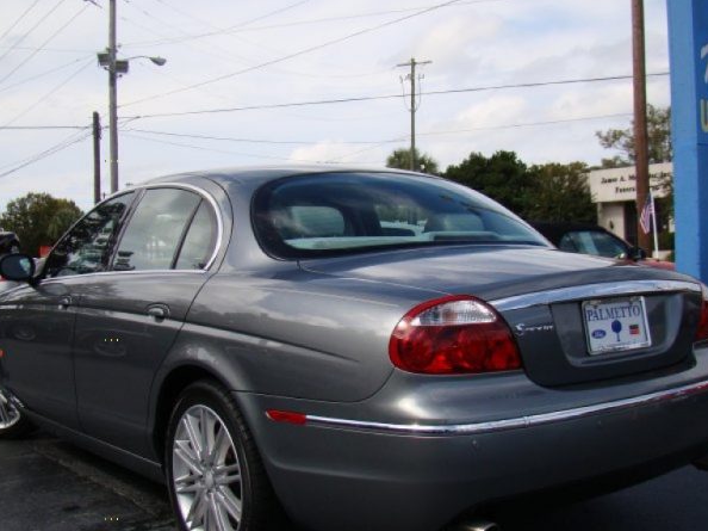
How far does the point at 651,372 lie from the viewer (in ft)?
9.85

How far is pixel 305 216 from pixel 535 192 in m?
59.2

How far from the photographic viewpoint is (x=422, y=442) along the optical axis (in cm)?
251

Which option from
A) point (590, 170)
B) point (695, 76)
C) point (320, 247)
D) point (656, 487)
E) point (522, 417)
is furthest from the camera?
point (590, 170)

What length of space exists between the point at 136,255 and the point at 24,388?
1262mm

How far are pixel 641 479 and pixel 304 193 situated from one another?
5.55 feet

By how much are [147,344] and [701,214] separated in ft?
21.8

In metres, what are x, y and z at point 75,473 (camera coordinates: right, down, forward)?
(-1.47, 1.10, 4.57)

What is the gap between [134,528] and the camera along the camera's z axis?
3669 mm

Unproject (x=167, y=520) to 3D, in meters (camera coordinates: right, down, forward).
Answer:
(-0.81, 1.11, 3.75)

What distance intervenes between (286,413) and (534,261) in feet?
3.43

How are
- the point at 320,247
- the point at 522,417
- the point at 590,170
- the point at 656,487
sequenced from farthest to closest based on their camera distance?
the point at 590,170 → the point at 656,487 → the point at 320,247 → the point at 522,417

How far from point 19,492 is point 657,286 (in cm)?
312

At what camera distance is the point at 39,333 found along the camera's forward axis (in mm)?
4475

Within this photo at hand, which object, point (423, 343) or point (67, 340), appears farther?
point (67, 340)

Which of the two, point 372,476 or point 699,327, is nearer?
point 372,476

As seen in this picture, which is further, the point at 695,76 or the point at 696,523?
the point at 695,76

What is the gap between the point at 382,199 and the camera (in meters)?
3.71

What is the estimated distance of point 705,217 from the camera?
28.2ft

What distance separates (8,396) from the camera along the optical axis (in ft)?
16.2

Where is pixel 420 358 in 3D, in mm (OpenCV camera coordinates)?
(198, 278, 2604)

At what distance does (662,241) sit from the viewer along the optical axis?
156ft

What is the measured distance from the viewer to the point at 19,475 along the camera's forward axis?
14.9 feet
